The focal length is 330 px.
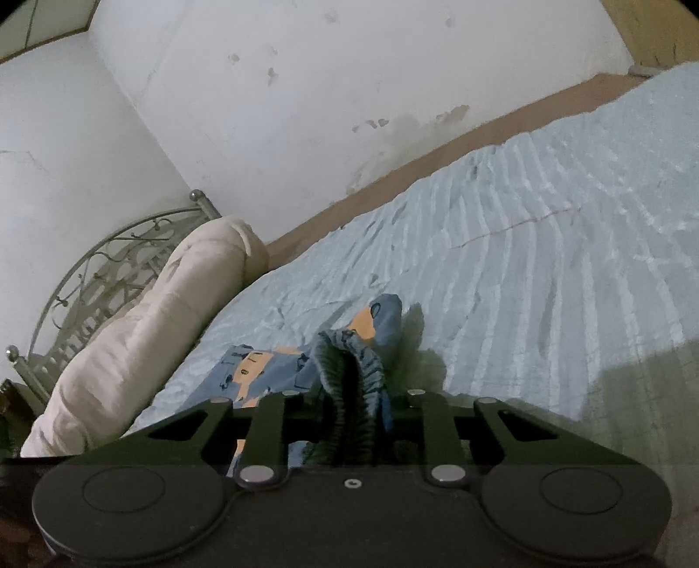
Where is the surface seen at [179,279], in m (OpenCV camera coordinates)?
(-0.455, -0.052, 0.764)

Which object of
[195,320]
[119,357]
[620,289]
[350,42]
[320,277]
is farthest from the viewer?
[350,42]

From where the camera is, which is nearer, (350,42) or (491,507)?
(491,507)

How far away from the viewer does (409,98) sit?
1085mm

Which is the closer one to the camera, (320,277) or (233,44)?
(320,277)

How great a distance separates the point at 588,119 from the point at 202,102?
5.808 ft

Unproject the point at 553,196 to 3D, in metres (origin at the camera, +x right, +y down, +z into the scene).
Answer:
(0.160, -0.083, 0.219)

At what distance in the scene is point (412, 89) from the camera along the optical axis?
1.054 meters

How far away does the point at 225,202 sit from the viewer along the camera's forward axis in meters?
1.796

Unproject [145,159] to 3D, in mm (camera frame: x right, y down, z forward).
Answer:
(-1285, -858, 1570)

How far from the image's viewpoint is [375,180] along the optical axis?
4.530ft

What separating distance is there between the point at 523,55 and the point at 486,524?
130.7cm

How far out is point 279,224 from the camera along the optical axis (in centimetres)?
175.6

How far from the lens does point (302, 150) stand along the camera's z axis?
140.5 cm

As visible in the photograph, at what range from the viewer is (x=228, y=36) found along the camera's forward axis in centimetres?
109.2

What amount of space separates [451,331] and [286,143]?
1491 mm

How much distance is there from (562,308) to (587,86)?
1.042m

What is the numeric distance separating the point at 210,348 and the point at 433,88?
114.9 cm

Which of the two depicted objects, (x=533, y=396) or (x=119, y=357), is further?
(x=119, y=357)

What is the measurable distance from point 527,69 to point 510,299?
3.859ft

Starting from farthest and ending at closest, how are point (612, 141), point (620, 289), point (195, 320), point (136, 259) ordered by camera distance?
1. point (136, 259)
2. point (195, 320)
3. point (612, 141)
4. point (620, 289)

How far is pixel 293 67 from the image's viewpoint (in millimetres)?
1136

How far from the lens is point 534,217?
8.44 inches
